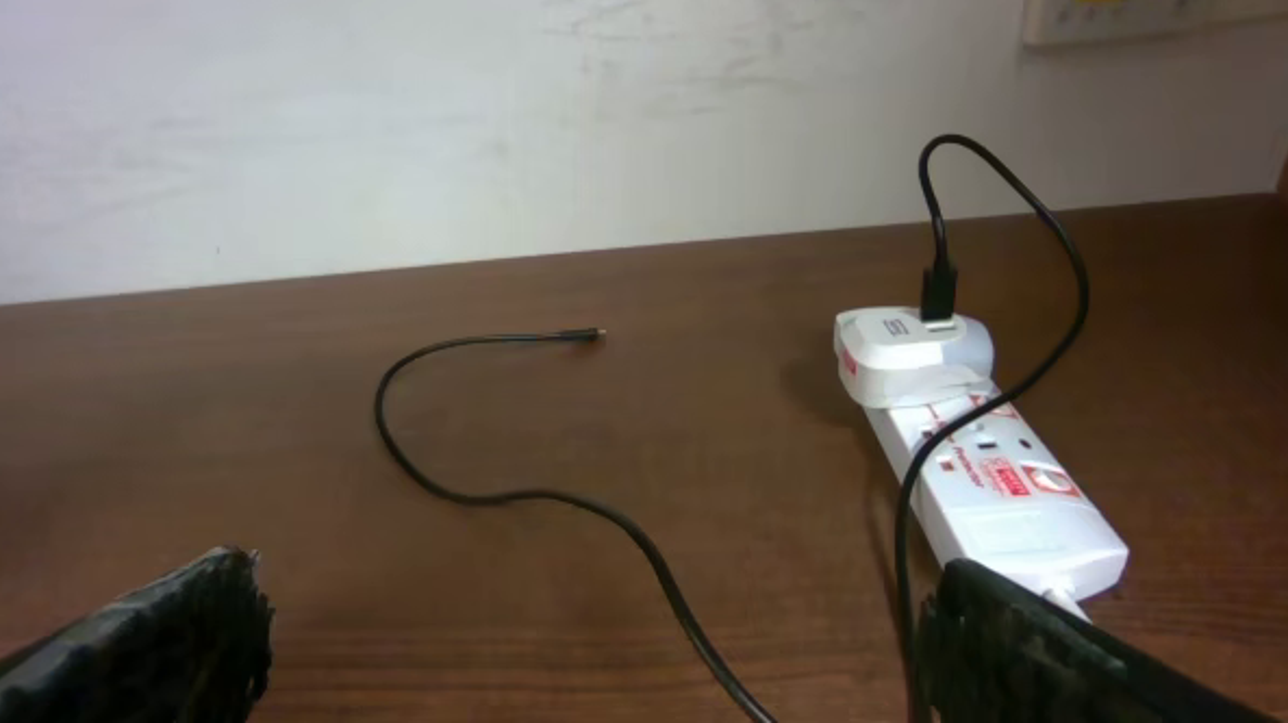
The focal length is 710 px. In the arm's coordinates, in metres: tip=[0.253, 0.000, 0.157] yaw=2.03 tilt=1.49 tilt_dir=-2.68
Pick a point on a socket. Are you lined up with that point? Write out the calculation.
Socket: pixel (1008, 493)
Where the gripper would land if it went straight down: below the image
Gap right in the image ≈ 0.155 m
Gap up in the image ≈ 0.158 m
Image right, in the arm's axes = (cos(yaw), sin(yaw)) = (cos(2.03), sin(2.03)) = (-0.443, 0.896)
Image up, in the arm's axes = (-sin(yaw), cos(yaw)) = (-0.896, -0.443)
Move = gap right · image right + gap up · image up = 0.155 · (-0.443, 0.896) + 0.158 · (-0.896, -0.443) = (-0.210, 0.069) m
New position = tip + move = (0.253, 0.000) + (-0.210, 0.069) = (0.043, 0.069) m
Length of the move = √((-0.210)² + 0.069²) = 0.221 m
Lined up (within 0.02 m)? 0.221 ≥ 0.02, so no
